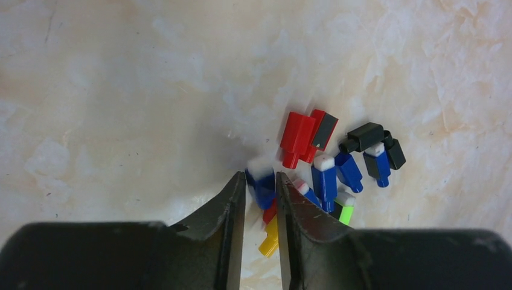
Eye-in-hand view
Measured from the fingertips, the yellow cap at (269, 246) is 4.1 centimeters away.
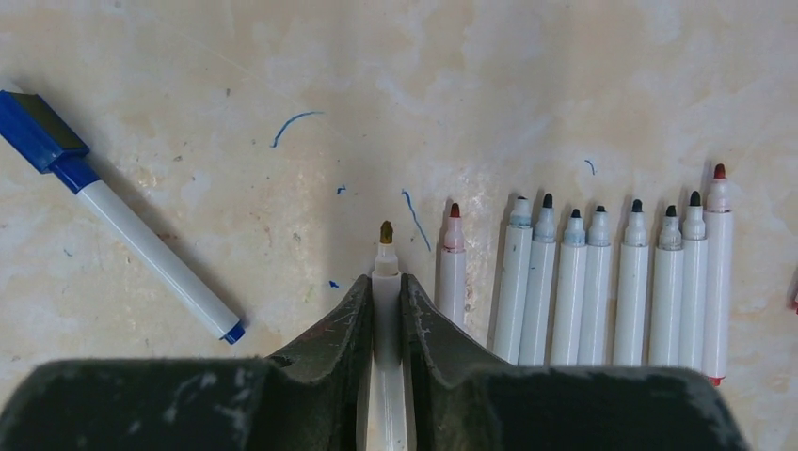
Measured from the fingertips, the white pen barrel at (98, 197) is 10.1 centimeters away.
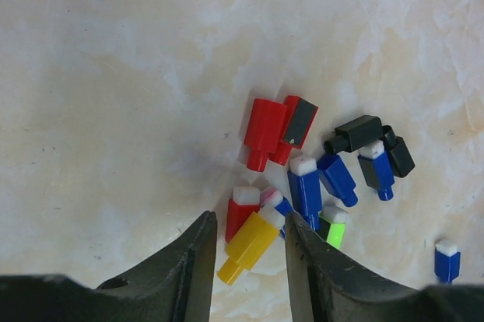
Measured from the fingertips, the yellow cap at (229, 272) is 2.9 centimeters away.
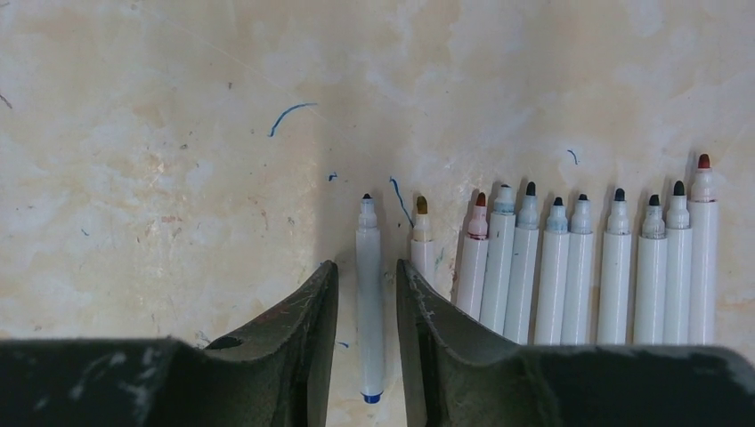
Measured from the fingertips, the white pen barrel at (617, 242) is 9.4 centimeters away.
